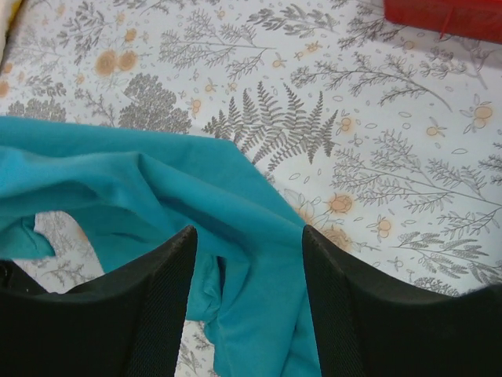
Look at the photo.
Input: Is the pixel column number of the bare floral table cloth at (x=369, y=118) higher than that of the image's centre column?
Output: yes
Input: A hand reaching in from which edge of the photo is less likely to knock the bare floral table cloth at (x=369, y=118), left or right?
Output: left
